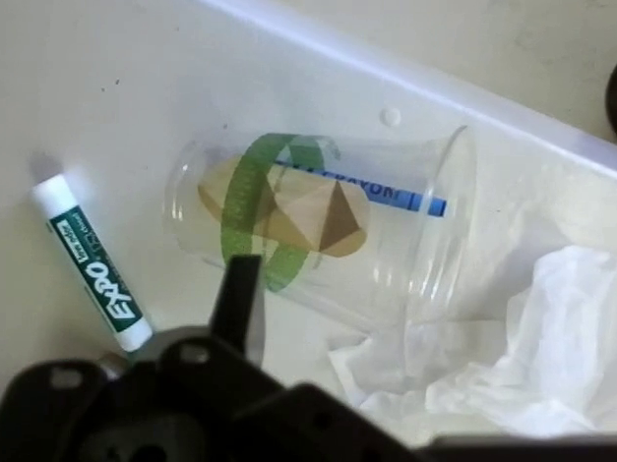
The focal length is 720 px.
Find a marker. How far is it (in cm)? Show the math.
Pixel: (51, 192)
Opposite edges: (44, 182), (140, 346)
Size in the image = √((140 - 44)² + (346 - 182)²) = 190 px
True size ≈ 9.3 cm
Distance from the camera = focal length × true size / size in the image = 720 × 9.3 / 190 = 35.2 cm
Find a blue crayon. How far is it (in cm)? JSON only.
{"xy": [384, 195], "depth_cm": 30.7}
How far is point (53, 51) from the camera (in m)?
0.333
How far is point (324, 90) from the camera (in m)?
0.310
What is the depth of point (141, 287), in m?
0.364
